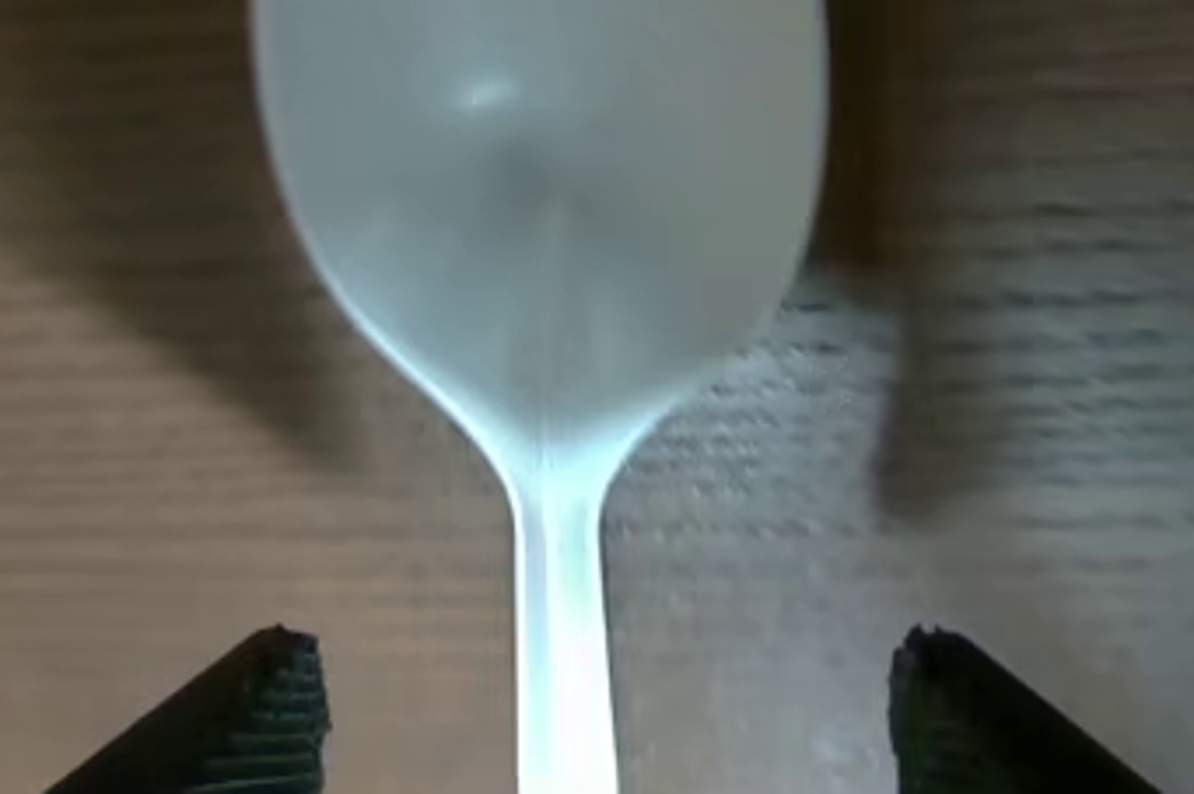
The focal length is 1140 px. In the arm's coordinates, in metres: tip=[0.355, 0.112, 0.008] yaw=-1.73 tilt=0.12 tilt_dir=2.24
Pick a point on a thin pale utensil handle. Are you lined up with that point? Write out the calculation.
Thin pale utensil handle: at (565, 708)
Where the gripper would land: (598, 540)
Error right in the picture: about -0.004 m
Error up in the picture: about -0.026 m
Picture right, in the arm's axes = (cos(yaw), sin(yaw)) = (cos(-1.73), sin(-1.73)) = (-0.159, -0.987)
Picture up, in the arm's axes = (-sin(yaw), cos(yaw)) = (0.987, -0.159)
Move = error right * picture right + error up * picture up = -0.004 * (-0.159, -0.987) + (-0.026) * (0.987, -0.159) = (-0.025, 0.008) m
New position = tip + move = (0.355, 0.112) + (-0.025, 0.008) = (0.330, 0.120) m
Distance to move = sqrt((-0.025)^2 + 0.008^2) = 0.026 m
Lined up (within 0.02 m)? 0.026 >= 0.02, so no
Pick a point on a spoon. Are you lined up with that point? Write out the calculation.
Spoon: at (540, 22)
Where the gripper would land: (598, 540)
Error right in the picture: about -0.004 m
Error up in the picture: about 0.054 m
Picture right, in the arm's axes = (cos(yaw), sin(yaw)) = (cos(-1.73), sin(-1.73)) = (-0.159, -0.987)
Picture up, in the arm's axes = (-sin(yaw), cos(yaw)) = (0.987, -0.159)
Move = error right * picture right + error up * picture up = -0.004 * (-0.159, -0.987) + 0.054 * (0.987, -0.159) = (0.054, -0.005) m
New position = tip + move = (0.355, 0.112) + (0.054, -0.005) = (0.409, 0.107) m
Distance to move = sqrt(0.054^2 + (-0.005)^2) = 0.054 m
Lined up (within 0.02 m)? 0.054 >= 0.02, so no
